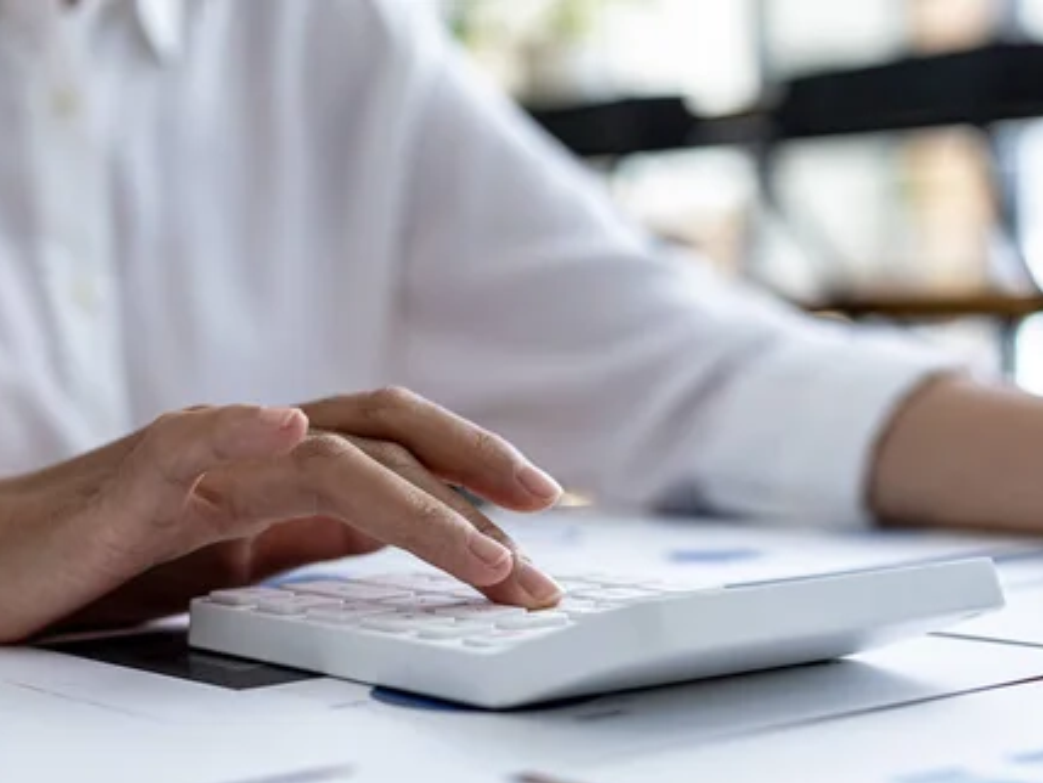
viewer distance to the calculator keypad located at column 443, row 604: 70.3 centimetres.
the white calculator located at column 577, row 633 depth from viewpoint: 62.7 centimetres.
Euclidean the calculator keypad located at column 443, row 604–the white calculator located at column 577, row 633: 8.1 centimetres.
the white calculator located at column 577, row 633 real-world length: 18.0 centimetres.
